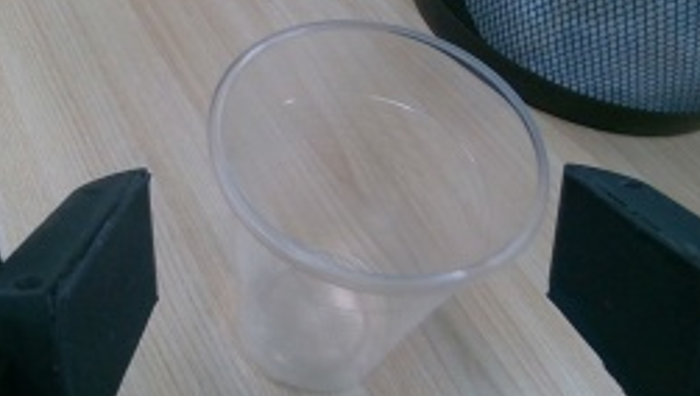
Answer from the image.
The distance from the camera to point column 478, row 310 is 21.4 centimetres.
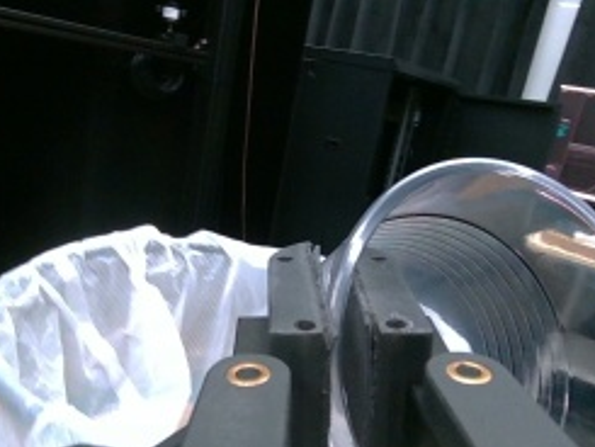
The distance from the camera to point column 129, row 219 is 151.1 centimetres.
